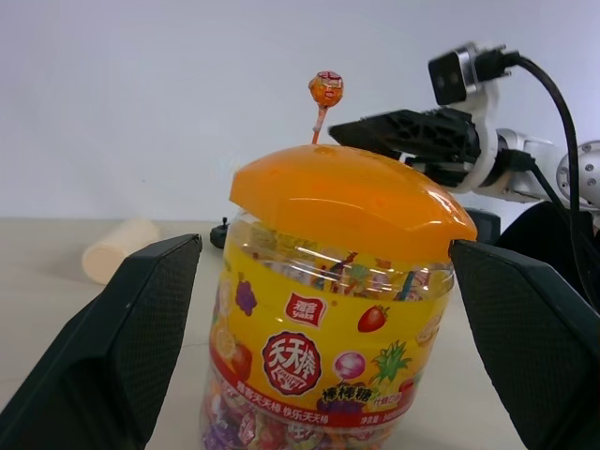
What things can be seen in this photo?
A candy jar, a lollipop, a beige cylinder, a robot arm and gripper fingers.

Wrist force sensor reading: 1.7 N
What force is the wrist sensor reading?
The wrist force sensor reads 1.7 N.

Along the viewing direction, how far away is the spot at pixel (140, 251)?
About 0.081 m

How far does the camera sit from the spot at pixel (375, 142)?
About 0.249 m

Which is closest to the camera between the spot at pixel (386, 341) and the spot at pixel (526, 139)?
The spot at pixel (386, 341)

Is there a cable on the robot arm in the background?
Yes, a black one.

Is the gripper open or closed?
The gripper is open.

